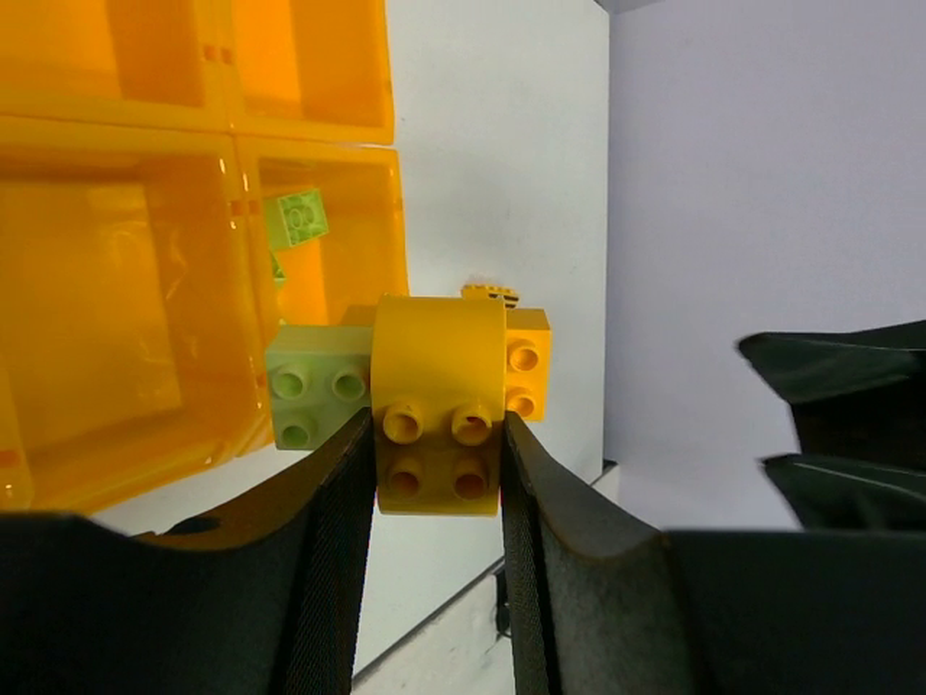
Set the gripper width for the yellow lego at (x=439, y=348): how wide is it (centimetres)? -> 3 centimetres.
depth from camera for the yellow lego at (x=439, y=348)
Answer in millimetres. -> 131 millimetres.
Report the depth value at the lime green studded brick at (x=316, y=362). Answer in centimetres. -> 14 centimetres.
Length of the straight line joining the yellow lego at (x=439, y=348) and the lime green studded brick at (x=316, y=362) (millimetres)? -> 33 millimetres.
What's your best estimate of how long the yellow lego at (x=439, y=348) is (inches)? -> 2 inches.
